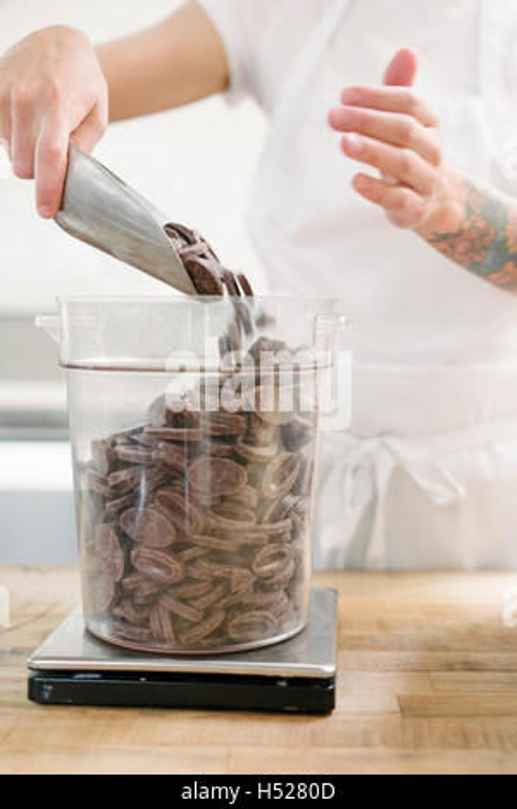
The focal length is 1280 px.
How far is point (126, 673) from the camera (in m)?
0.928
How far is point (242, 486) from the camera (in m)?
0.933
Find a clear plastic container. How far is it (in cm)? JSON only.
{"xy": [193, 465], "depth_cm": 93.0}
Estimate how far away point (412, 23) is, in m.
1.351
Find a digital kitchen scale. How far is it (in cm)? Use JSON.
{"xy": [193, 675], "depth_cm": 92.3}
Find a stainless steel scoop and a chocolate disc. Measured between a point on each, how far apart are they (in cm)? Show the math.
Stainless steel scoop: at (118, 221), depth ~ 92.7 cm
Chocolate disc: at (216, 475), depth ~ 93.0 cm
Offset across the image ~ 19.8 cm
Depth offset = 93.0 - 92.7 = 0.3 cm
Straight-line distance = sqrt(offset across the image**2 + depth offset**2) = sqrt(19.8**2 + 0.3**2) = 19.8 cm
